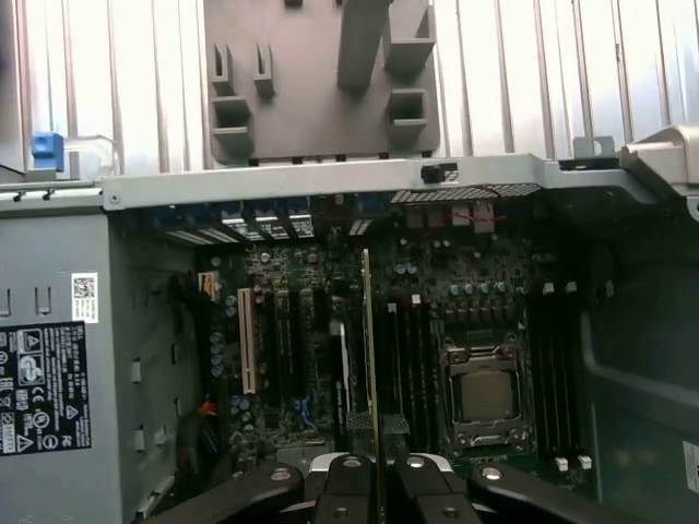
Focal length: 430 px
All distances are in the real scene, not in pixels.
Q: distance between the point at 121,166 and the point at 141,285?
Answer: roughly 179 mm
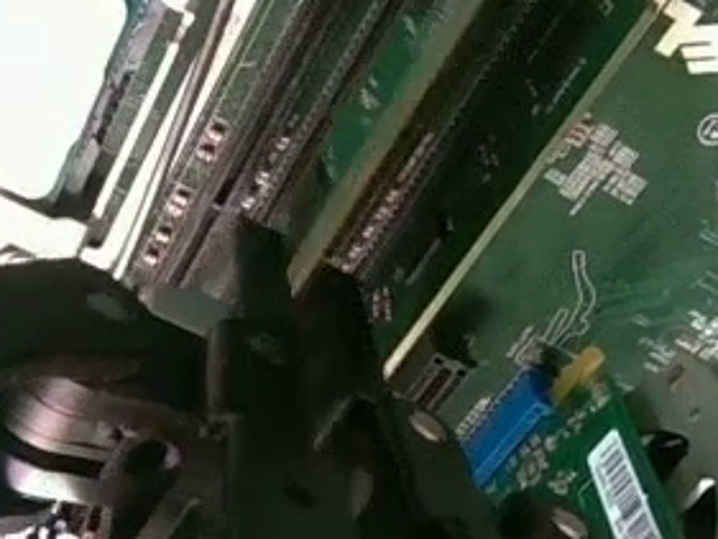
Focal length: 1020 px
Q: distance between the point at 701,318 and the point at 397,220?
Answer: roughly 57 mm
